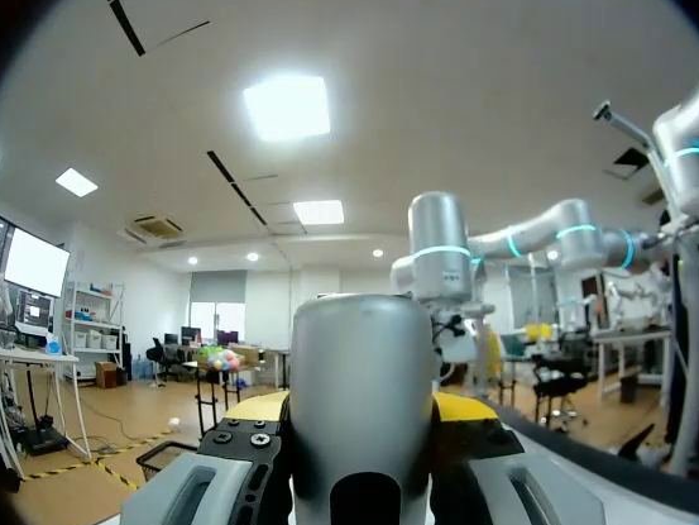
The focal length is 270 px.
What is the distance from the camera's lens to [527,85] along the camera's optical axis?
53.24 inches

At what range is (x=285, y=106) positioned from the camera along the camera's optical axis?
1.702 meters

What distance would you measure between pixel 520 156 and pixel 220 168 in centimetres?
305.8

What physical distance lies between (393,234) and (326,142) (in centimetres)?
230.9

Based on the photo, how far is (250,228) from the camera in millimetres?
3900

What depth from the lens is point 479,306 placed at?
6.308 feet

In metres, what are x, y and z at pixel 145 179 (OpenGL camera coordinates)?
(-2.302, 0.978, -2.271)

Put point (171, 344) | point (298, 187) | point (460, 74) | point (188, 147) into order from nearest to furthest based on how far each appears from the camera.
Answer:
point (460, 74) < point (188, 147) < point (298, 187) < point (171, 344)

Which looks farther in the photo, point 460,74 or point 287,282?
point 287,282

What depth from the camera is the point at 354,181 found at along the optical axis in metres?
2.878

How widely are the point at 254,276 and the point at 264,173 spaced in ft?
9.998

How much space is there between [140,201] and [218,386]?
3013 millimetres

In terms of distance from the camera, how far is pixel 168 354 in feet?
13.848

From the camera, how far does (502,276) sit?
15.382 feet

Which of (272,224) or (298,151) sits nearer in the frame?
(298,151)

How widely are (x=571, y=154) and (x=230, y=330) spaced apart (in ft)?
20.205

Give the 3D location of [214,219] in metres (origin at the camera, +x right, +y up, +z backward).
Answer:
(-1.952, 0.641, -3.489)

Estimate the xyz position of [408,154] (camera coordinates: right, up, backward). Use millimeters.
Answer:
(562, 1053, -2415)

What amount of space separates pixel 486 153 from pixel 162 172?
335.2 centimetres

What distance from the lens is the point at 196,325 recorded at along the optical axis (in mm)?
4956

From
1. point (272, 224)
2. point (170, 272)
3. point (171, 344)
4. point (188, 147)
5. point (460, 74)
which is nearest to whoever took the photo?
point (460, 74)

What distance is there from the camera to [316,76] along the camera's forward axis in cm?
148.8

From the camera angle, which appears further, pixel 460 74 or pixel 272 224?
pixel 272 224
